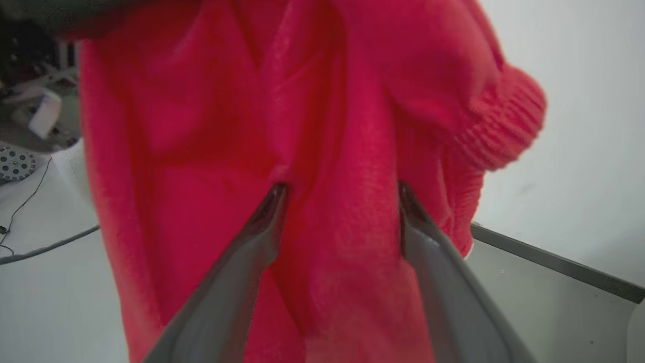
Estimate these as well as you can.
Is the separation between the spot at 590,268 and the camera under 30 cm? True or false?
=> False
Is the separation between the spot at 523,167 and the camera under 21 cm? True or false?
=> False
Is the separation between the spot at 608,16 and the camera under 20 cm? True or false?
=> False
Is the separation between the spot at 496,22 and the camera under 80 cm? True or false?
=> True
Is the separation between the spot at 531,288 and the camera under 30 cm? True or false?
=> False
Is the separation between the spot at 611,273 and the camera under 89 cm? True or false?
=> True
